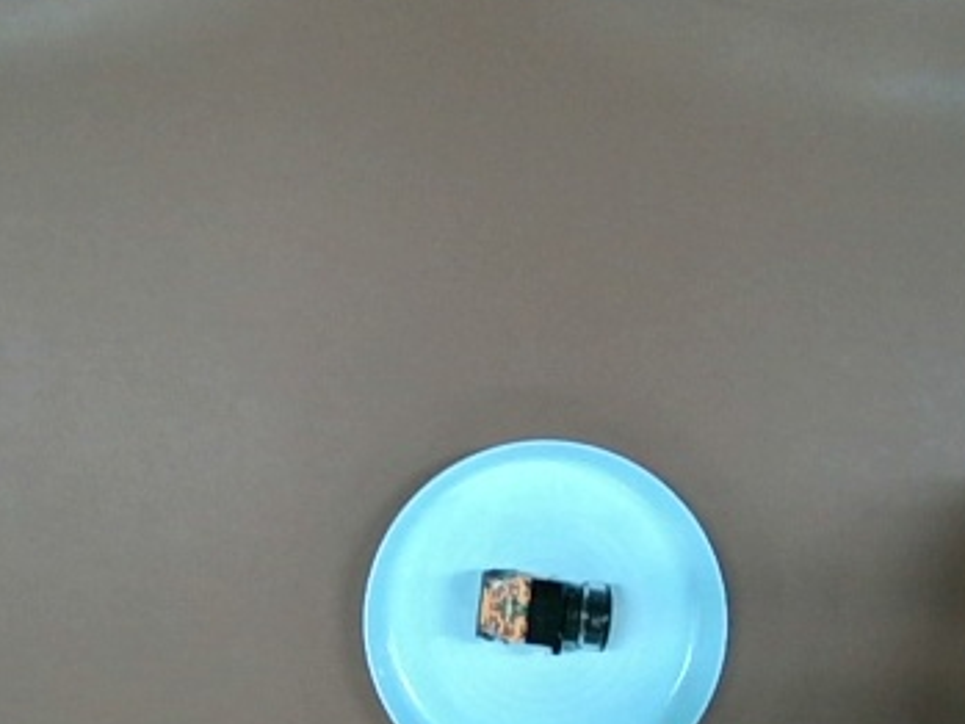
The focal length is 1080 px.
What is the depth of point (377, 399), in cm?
57.3
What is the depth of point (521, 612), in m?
0.537
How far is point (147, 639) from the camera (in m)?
0.567
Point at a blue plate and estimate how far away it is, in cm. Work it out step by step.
Location: (521, 722)
Edges: (366, 623), (725, 623)
Size in the image = 725 - 366 = 359 px
Physical size ≈ 18.6 cm
Depth = focal length × physical size / size in the image = 1080 × 18.6 / 359 = 56.0 cm
